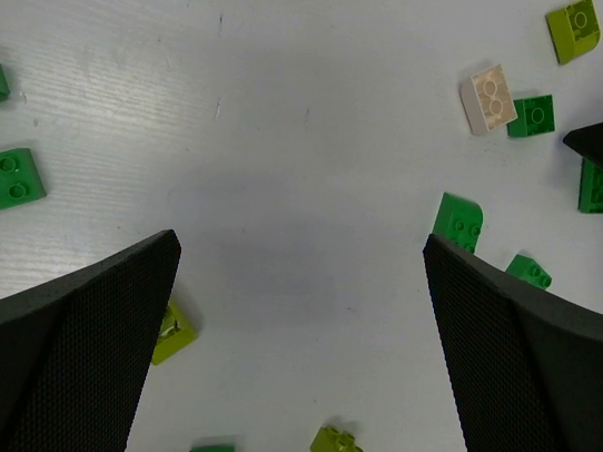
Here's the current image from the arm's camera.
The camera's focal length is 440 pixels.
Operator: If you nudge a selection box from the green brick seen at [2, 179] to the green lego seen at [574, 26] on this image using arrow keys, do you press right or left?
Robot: right
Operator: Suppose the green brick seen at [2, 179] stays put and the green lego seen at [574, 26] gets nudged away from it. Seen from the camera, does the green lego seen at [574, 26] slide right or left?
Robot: right
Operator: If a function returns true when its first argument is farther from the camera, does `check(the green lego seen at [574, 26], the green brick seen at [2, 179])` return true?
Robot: yes
